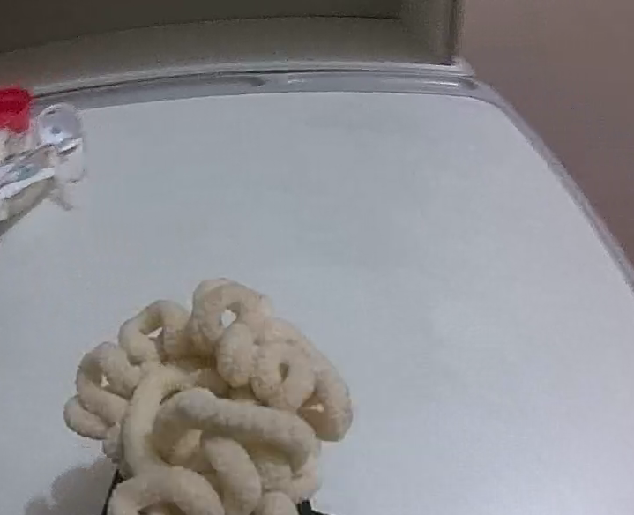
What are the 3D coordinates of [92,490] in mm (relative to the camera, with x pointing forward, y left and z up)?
(149, 70, -73)

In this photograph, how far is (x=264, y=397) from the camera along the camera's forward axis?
110 millimetres

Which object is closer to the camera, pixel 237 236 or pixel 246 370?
pixel 246 370

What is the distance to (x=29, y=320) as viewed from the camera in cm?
20.4

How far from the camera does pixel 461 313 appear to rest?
0.712 ft

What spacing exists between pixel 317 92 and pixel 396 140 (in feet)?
0.272

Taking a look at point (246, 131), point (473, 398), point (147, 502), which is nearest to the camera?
point (147, 502)

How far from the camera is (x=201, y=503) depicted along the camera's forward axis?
0.273 ft

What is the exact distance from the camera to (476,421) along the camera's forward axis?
0.583 feet

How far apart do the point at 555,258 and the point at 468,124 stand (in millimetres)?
135

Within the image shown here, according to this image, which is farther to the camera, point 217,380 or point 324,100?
point 324,100

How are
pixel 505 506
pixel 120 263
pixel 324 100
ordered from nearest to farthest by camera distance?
pixel 505 506, pixel 120 263, pixel 324 100

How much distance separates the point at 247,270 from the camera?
0.757ft

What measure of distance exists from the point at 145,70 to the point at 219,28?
12.7cm

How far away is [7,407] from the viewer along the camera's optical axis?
0.558 ft

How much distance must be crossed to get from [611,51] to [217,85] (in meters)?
0.564

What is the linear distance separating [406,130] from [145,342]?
255 mm

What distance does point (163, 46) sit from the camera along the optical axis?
46.2 cm

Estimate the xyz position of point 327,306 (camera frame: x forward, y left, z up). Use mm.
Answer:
(216, -4, -19)

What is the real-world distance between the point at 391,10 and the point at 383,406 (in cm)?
48.2

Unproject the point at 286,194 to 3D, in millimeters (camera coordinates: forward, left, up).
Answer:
(275, 15, 32)

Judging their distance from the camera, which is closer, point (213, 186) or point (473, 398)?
point (473, 398)

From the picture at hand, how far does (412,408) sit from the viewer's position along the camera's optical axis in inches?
7.14
